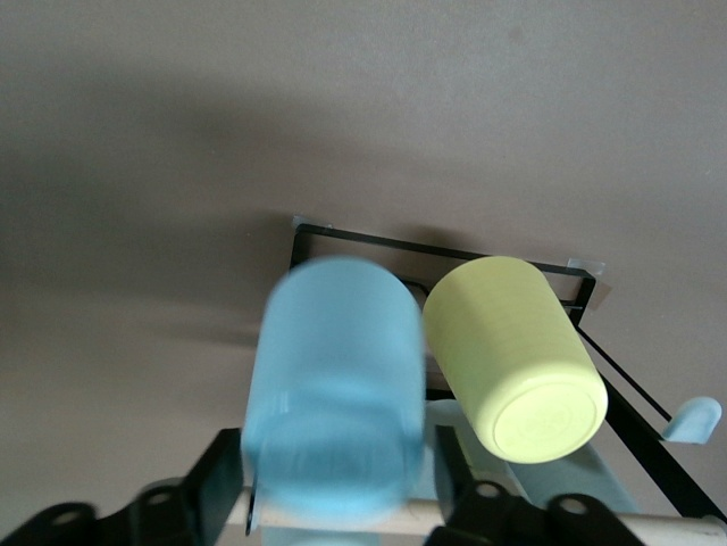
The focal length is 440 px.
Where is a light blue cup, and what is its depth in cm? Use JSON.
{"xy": [336, 387], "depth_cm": 13.3}
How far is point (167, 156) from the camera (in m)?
0.281
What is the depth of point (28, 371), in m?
0.337
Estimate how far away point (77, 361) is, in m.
0.337
